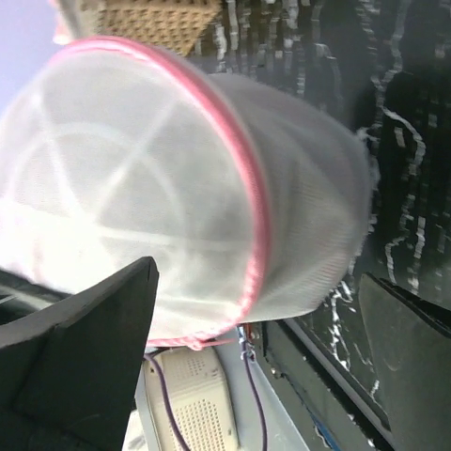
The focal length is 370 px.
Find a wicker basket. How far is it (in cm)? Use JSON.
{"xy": [173, 23], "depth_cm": 48.3}
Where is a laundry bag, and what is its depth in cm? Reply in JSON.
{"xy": [127, 155], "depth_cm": 15.1}
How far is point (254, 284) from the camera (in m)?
0.162
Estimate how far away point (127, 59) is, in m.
0.149
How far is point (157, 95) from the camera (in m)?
0.147
